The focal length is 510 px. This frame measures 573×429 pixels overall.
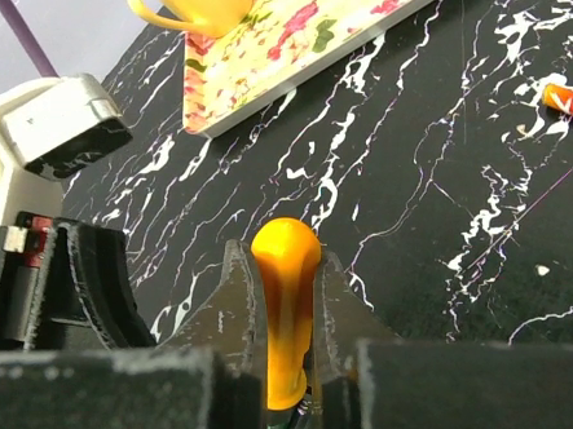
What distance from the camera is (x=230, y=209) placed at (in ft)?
1.12

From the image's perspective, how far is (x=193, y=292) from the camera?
0.32 meters

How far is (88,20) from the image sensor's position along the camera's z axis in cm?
62.8

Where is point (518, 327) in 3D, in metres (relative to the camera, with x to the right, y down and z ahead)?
(0.091, 0.045, 0.197)

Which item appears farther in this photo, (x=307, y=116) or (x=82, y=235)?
(x=307, y=116)

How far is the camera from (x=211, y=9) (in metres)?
0.46

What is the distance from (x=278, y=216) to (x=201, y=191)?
8.7cm

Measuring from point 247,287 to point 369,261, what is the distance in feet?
0.51

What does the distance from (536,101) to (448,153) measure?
0.05 m

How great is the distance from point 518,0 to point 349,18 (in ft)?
0.41

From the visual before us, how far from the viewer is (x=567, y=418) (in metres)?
0.04

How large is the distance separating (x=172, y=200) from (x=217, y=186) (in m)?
0.04

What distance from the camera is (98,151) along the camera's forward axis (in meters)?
0.22

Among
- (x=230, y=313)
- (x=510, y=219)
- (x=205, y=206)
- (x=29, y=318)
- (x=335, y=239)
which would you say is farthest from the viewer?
(x=205, y=206)

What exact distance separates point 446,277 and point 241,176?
0.17 metres

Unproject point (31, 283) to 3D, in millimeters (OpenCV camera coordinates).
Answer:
(-96, 26, 193)

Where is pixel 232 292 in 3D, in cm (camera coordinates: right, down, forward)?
(-1.1, 1.6, 10.5)

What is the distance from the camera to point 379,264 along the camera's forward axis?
251mm

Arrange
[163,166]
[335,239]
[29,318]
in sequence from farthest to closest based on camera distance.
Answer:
[163,166] → [335,239] → [29,318]

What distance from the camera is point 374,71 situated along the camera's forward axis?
0.33 metres

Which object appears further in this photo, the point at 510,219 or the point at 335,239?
the point at 335,239

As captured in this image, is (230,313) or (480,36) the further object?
(480,36)

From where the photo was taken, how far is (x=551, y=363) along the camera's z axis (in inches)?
1.47
